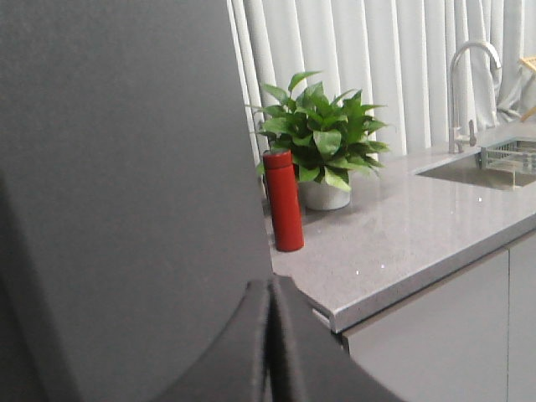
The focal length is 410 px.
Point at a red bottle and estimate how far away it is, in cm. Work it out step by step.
Pixel: (284, 202)
Opposite edges: (276, 152), (290, 251)
Size in pixels = sqrt((290 - 276)^2 + (251 - 152)^2) = 100 px
Real size: about 24.1 cm
Depth = focal length * real size / size in pixels = 410 * 24.1 / 100 = 98.8 cm
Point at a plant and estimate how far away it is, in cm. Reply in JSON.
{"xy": [322, 142], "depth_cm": 107.2}
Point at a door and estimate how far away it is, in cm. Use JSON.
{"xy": [126, 167], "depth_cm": 41.0}
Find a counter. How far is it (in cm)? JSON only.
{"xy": [402, 243], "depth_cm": 92.7}
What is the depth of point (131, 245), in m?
0.408
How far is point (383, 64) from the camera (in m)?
1.526
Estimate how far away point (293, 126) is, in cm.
115.8
